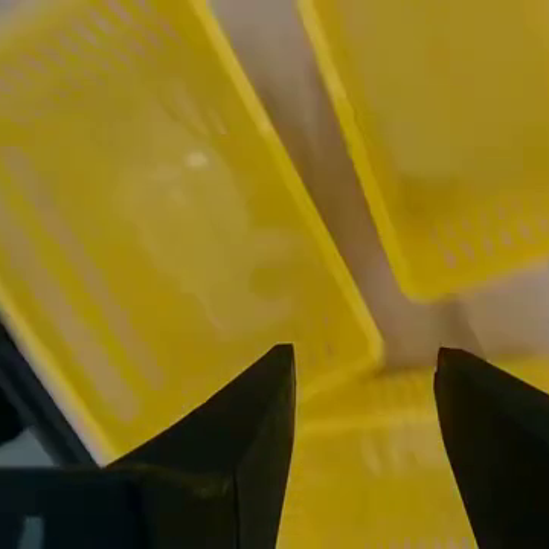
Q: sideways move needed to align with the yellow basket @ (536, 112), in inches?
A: 3.0 inches to the right
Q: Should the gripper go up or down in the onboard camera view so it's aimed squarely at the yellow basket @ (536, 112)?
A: up
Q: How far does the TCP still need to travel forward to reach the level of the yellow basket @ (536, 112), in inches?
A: 4.7 inches
